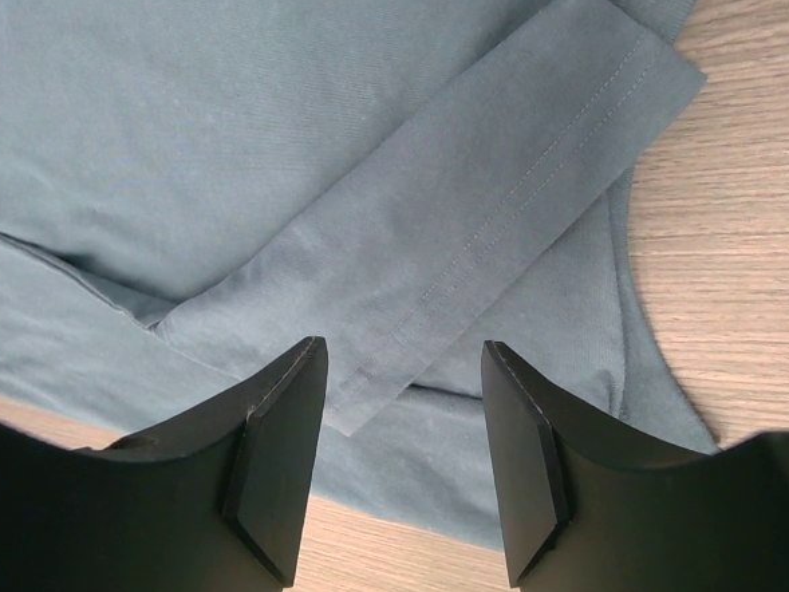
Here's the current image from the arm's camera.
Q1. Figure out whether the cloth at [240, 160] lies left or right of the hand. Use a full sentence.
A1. The cloth at [240, 160] lies to the gripper's left.

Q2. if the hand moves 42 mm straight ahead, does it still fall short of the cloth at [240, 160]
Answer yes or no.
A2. yes

